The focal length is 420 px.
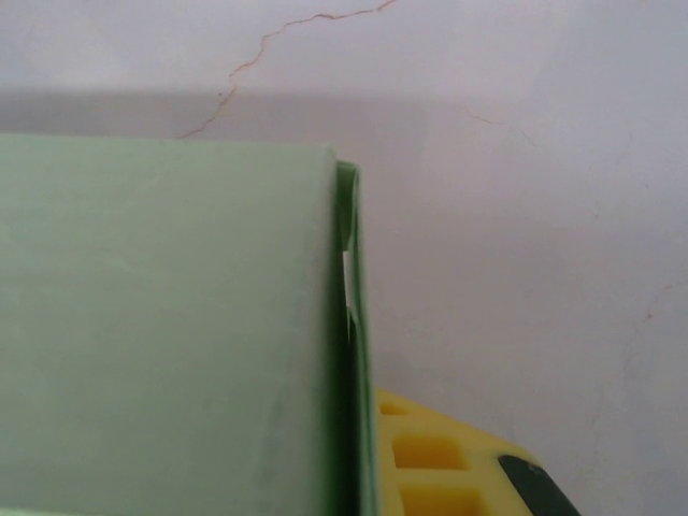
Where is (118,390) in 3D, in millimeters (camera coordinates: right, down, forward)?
(-70, 42, 132)

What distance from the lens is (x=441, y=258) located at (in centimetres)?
14.2

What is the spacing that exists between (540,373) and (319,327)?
7.0 centimetres

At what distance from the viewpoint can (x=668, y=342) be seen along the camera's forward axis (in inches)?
5.14

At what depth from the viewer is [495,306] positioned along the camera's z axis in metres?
0.136

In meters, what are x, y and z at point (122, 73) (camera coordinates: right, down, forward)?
(-0.090, -0.075, 0.171)

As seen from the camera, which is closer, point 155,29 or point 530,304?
point 530,304

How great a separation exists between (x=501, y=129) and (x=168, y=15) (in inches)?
5.78

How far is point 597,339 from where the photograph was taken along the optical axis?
13.2 cm

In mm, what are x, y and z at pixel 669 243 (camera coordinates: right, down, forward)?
(109, -5, 140)

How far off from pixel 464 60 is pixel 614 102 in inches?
2.27

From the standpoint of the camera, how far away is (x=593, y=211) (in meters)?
0.144

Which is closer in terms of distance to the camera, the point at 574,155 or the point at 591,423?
the point at 591,423

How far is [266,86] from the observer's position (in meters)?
0.166

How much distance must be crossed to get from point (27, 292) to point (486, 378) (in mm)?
157

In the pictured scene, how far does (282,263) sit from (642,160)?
0.133 m

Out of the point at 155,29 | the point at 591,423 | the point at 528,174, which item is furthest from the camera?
the point at 155,29

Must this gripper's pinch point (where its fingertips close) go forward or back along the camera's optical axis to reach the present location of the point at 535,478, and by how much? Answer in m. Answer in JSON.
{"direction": "back", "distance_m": 0.036}

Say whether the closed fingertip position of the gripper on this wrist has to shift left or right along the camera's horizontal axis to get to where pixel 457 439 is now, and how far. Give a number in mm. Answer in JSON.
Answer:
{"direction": "right", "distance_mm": 17}

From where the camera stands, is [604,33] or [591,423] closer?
[591,423]

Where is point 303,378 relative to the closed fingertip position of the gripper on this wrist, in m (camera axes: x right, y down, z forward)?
(-0.013, 0.004, 0.039)

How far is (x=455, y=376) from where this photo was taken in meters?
0.131

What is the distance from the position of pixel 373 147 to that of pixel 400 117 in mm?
16

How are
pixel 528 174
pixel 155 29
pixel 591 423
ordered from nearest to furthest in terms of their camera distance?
pixel 591 423 < pixel 528 174 < pixel 155 29

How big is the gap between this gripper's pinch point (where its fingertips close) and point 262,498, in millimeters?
37

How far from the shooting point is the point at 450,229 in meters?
0.145

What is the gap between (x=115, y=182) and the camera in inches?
6.39
